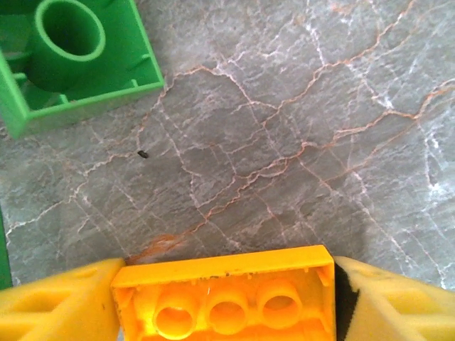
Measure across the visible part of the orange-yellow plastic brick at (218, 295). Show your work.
Actual size ~ 6.2 cm
Opposite edges: (114, 297), (333, 293)
Apparent size = sqrt((333 - 114)**2 + (297 - 293)**2) = 219 px
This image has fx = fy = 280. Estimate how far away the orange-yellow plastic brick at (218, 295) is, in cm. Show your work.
Distance = focal length * actual size / apparent size = 280 * 6.2 / 219 = 7.9 cm
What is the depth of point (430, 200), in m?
0.087
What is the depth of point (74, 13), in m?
0.061
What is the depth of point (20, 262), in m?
0.093
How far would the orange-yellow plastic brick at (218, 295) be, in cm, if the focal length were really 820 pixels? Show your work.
Distance = focal length * actual size / apparent size = 820 * 6.2 / 219 = 23.2 cm
